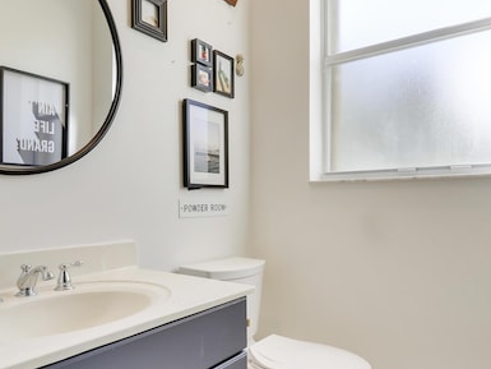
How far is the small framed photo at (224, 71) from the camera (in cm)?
178.8
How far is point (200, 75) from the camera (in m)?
1.625
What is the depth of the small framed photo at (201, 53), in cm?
162.3
